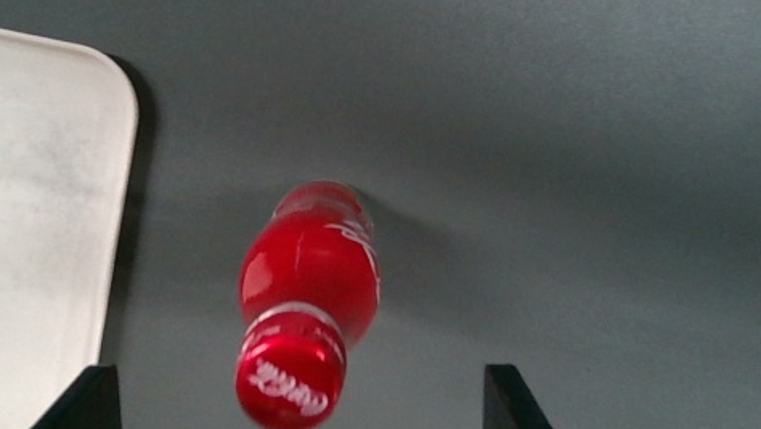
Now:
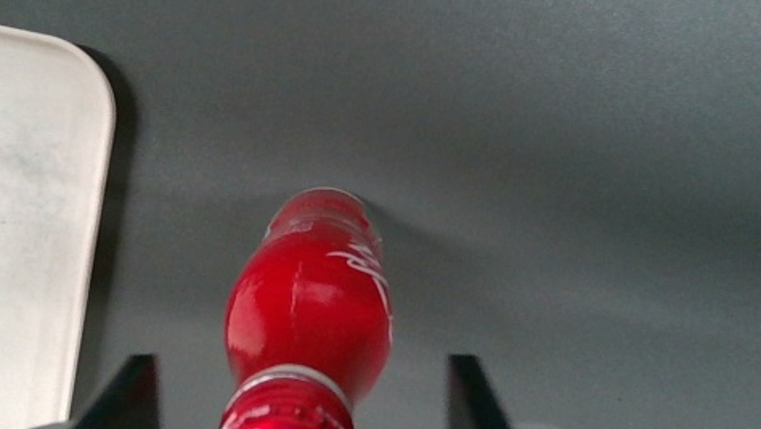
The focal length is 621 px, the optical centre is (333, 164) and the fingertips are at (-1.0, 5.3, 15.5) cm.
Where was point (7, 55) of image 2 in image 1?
[40, 62]
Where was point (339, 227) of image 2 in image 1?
[335, 208]
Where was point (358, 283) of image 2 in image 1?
[351, 249]
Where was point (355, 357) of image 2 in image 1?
[348, 304]
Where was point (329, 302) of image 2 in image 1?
[326, 261]
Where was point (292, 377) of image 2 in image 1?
[297, 310]
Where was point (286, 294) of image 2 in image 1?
[291, 255]
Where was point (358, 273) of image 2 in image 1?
[351, 242]
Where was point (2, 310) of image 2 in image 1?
[35, 290]
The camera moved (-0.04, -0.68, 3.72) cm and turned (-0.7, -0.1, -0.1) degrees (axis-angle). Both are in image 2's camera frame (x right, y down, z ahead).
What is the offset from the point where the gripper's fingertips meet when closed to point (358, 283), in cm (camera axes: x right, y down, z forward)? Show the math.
Same point in image 1: (351, 249)
Lens distortion: small
With the camera's turn undone = (351, 249) rotated by (0.7, 0.1, 0.1) degrees = (352, 241)
Disparity in y = 241 − 283 = -42 px
Pixels from centre = 241 − 164 = 77 px
Depth = (focal length × move down − pixels from centre × move ahead) / disparity = (621 × (-0.68) − 77 × 3.72) / (-42) = (-422.28 − 286.44) / (-42) = -708.72 / (-42) = 16.9 cm
Right of the camera = (x − centre x) × depth / focal length = (358 − 333) × 16.9 / 621 = 0.7 cm
Down from the camera = (y − centre y) × depth / focal length = (283 − 164) × 16.9 / 621 = 3.2 cm
Offset = (right, down, depth) − fingertips = (0.7, 3.2, 16.9) − (-1.0, 5.3, 15.5) = (1.7, -2.1, 1.4) cm
Would the fingertips close on that exact spot? no
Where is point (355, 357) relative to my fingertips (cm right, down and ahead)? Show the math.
Same point in image 1: (348, 304)
Lens distortion: small
With the camera's turn undone = (348, 304) rotated by (0.7, 0.1, 0.1) degrees = (349, 296)
Disparity in y = 296 − 357 = -61 px
Pixels from centre = 296 − 164 = 132 px
Depth = (focal length × move down − pixels from centre × move ahead) / disparity = (621 × (-0.68) − 132 × 3.72) / (-61) = (-422.28 − 491.04) / (-61) = -913.32 / (-61) = 15.0 cm
Right of the camera = (x − centre x) × depth / focal length = (355 − 333) × 15.0 / 621 = 0.5 cm
Down from the camera = (y − centre y) × depth / focal length = (357 − 164) × 15.0 / 621 = 4.7 cm
Offset = (right, down, depth) − fingertips = (0.5, 4.7, 15.0) − (-1.0, 5.3, 15.5) = (1.5, -0.6, -0.5) cm
Would the fingertips close on that exact spot? yes
